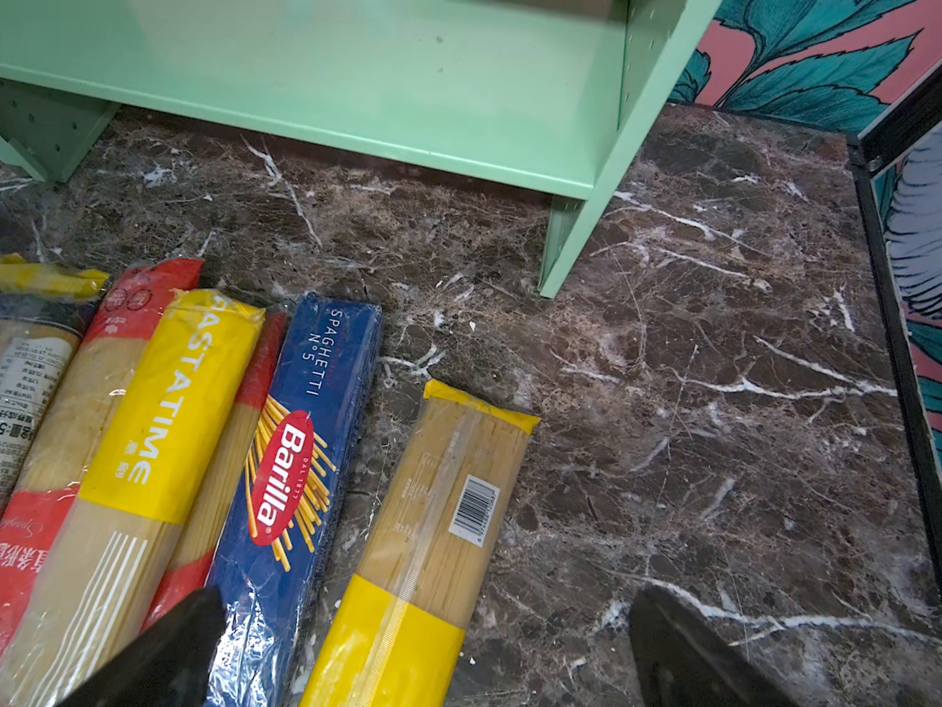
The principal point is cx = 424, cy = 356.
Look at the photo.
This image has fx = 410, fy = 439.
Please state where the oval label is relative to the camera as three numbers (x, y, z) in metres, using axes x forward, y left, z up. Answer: 0.268, 0.094, -0.062
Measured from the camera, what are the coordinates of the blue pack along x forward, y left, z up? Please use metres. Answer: 0.252, 0.093, -0.099
